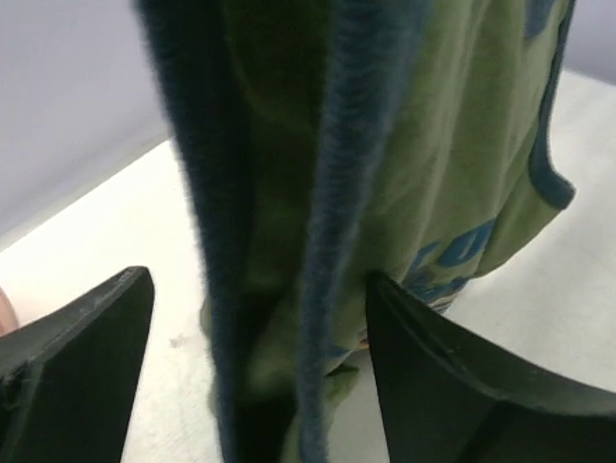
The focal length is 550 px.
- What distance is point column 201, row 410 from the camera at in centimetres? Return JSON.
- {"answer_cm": 49.0}
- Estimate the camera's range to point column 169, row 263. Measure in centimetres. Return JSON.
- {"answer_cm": 60.0}
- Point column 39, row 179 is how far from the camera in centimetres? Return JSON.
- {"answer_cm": 66.9}
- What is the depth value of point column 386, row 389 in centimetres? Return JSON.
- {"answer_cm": 12.6}
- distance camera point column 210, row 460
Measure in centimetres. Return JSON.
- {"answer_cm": 46.0}
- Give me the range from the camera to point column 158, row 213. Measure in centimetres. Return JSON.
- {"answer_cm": 65.1}
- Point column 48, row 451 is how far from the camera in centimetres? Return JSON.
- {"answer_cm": 8.6}
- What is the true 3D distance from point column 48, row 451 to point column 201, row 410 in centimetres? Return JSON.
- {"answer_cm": 42.6}
